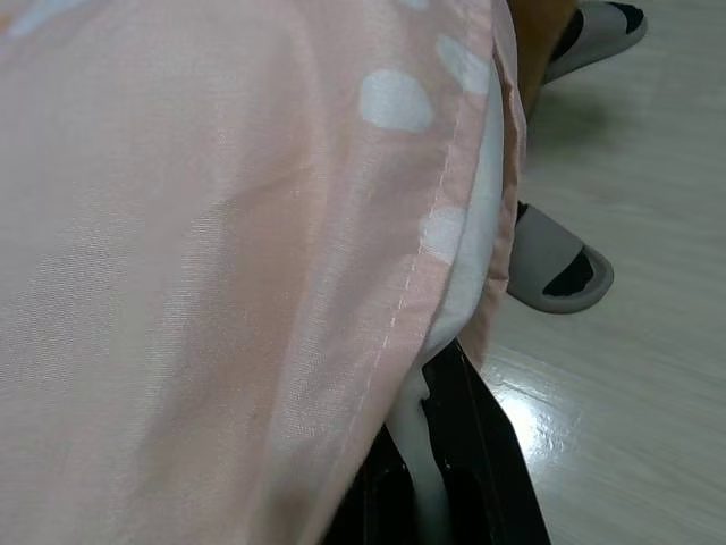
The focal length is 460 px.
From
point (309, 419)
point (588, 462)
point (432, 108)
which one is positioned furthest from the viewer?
point (588, 462)

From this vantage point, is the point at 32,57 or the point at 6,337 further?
the point at 32,57

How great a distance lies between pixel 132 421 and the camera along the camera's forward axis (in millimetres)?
77

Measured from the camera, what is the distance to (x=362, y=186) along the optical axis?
0.078 m

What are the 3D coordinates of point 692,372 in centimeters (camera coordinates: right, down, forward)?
(37.2, 12.0, 51.8)

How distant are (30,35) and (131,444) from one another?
4.87 inches

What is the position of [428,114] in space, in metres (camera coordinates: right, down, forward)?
(0.012, -0.029, 0.086)

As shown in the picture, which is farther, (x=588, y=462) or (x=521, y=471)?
(x=588, y=462)

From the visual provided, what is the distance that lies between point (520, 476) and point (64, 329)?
85 millimetres

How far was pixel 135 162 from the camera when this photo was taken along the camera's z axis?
97 millimetres

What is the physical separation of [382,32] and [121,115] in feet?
0.197

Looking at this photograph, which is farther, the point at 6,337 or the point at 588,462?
the point at 588,462

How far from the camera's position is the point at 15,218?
0.321 feet

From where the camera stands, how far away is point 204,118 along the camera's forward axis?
0.317ft

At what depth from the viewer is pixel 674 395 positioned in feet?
1.671

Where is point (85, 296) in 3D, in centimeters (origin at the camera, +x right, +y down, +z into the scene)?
(-5.4, 0.6, 8.9)

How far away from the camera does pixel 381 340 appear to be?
0.068 metres

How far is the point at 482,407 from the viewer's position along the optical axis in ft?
0.234

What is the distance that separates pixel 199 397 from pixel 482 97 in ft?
0.256

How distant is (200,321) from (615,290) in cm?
60.4

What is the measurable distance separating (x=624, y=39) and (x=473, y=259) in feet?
2.925

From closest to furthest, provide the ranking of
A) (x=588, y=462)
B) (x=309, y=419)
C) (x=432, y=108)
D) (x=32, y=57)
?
(x=309, y=419) < (x=432, y=108) < (x=32, y=57) < (x=588, y=462)

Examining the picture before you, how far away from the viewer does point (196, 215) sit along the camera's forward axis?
0.289 feet
